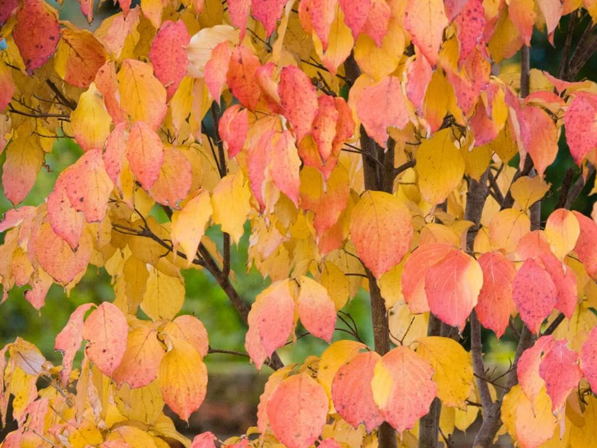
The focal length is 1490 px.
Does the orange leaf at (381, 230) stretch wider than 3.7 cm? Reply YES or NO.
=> YES
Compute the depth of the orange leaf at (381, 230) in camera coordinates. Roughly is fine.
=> 60 in
